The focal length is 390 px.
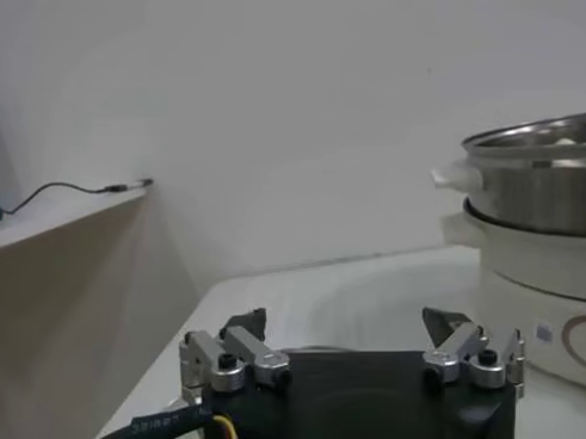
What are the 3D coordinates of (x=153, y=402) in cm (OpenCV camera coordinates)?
(-15.4, 20.4, 44.5)

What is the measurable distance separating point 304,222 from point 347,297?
20.7cm

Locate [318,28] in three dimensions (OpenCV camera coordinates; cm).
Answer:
(4.5, -33.3, 68.2)

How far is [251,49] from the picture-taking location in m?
0.71

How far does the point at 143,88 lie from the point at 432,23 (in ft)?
1.75

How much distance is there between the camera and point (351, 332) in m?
0.51

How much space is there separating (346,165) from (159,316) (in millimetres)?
514

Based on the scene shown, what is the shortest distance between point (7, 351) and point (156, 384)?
2.244ft

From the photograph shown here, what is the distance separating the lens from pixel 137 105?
76.7 centimetres

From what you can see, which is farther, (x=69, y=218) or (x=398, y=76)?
(x=398, y=76)

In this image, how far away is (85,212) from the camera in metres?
0.62

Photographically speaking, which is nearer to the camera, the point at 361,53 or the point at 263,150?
the point at 361,53

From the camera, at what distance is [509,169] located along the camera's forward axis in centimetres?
32.6

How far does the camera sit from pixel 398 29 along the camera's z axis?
661 millimetres

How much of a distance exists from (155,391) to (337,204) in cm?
43.8

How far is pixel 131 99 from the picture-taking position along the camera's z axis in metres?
0.77

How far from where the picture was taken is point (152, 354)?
0.89 metres

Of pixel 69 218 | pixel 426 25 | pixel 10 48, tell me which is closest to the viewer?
pixel 69 218

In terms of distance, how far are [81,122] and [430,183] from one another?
0.68 metres

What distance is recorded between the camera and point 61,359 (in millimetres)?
928

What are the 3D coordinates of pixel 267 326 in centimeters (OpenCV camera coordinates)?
(-3.5, 15.3, 56.7)

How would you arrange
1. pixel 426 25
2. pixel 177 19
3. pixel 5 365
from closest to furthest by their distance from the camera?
pixel 426 25 < pixel 177 19 < pixel 5 365
